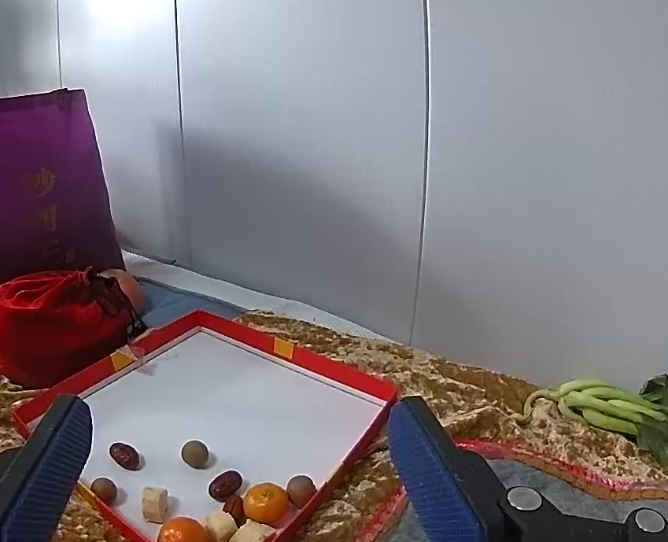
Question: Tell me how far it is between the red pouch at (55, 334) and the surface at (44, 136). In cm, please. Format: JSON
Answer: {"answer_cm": 24.6}

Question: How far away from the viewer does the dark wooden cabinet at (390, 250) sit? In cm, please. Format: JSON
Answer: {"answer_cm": null}

